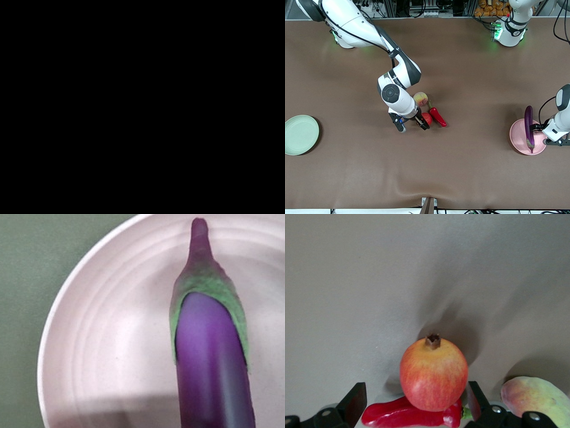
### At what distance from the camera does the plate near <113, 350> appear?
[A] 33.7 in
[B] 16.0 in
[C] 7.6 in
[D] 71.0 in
C

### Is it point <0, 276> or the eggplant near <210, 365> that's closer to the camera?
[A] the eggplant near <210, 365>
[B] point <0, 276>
A

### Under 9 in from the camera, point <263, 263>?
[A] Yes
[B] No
A

